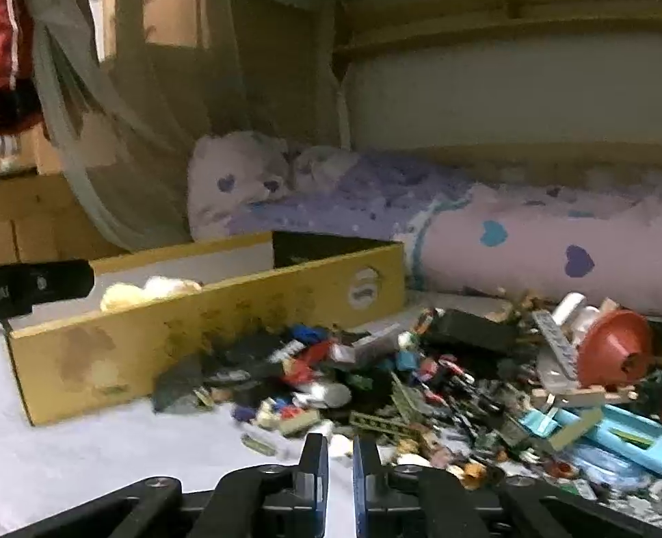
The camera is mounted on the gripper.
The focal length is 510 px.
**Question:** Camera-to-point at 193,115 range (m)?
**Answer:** 1.243 m

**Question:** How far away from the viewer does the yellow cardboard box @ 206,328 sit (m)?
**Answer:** 0.519 m

